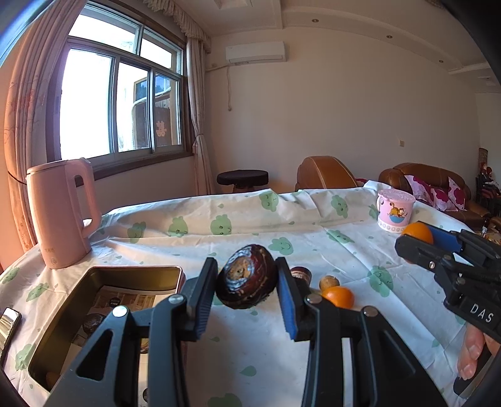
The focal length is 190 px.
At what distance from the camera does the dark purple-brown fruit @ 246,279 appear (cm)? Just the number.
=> 9.9
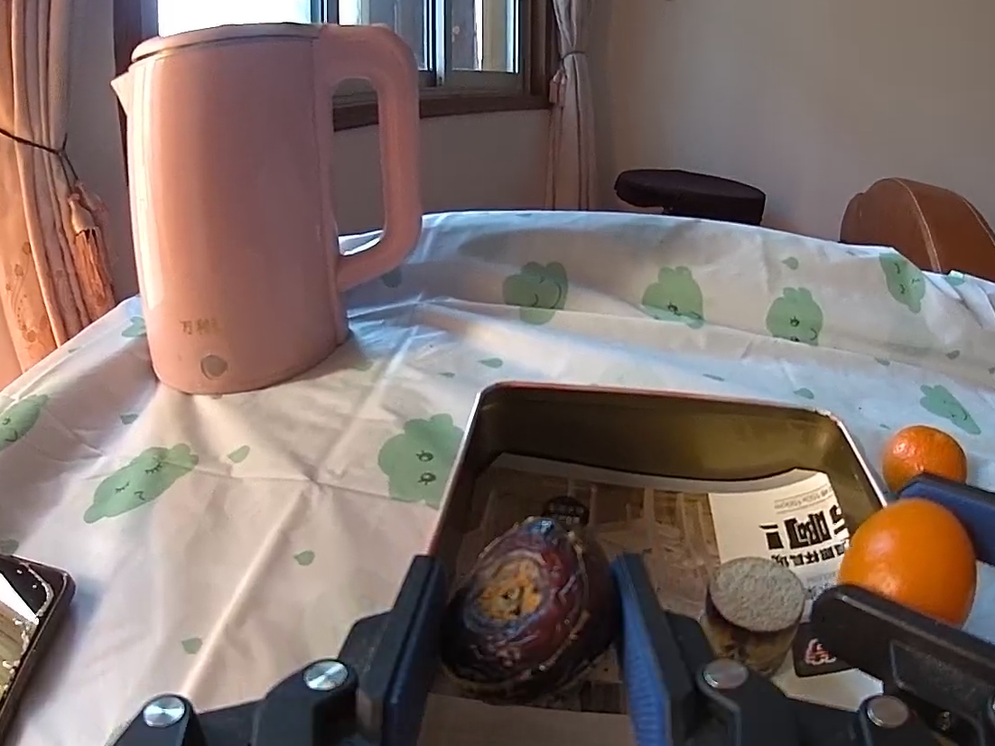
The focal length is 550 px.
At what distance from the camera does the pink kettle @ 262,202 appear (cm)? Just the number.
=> 25.9
